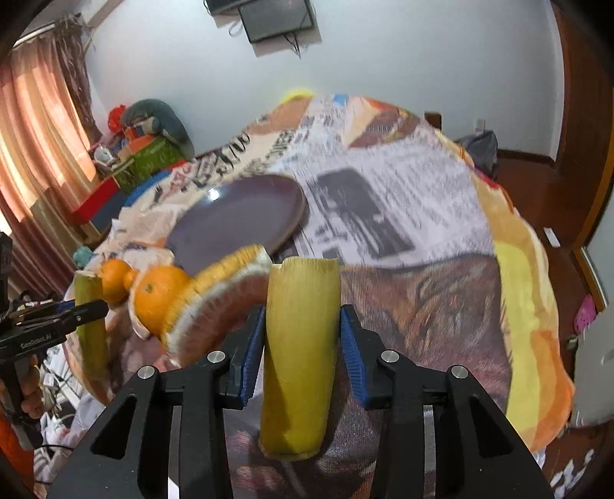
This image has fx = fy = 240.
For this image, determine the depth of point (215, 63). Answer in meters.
1.110
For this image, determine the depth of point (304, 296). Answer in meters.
0.102
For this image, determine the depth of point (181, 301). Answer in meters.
0.151
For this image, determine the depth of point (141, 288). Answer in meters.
0.178
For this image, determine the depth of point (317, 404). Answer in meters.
0.096
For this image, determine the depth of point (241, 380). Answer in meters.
0.068
